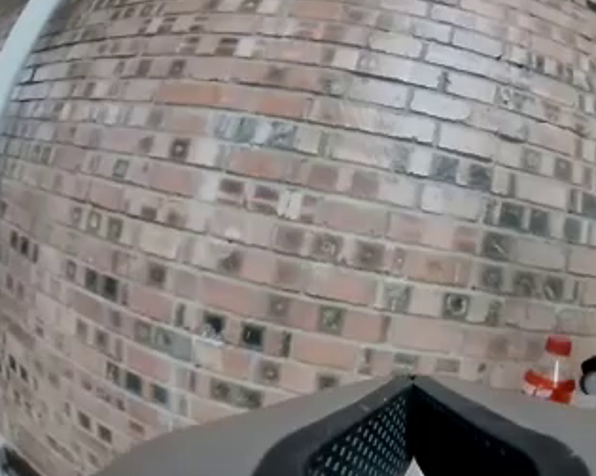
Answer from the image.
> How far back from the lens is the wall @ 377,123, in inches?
19.4
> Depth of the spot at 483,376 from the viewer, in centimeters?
41.7
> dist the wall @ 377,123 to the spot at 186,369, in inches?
23.7
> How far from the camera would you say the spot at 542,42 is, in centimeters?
39.9
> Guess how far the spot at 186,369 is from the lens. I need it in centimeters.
57.4
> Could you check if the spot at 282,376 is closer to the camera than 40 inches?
Yes
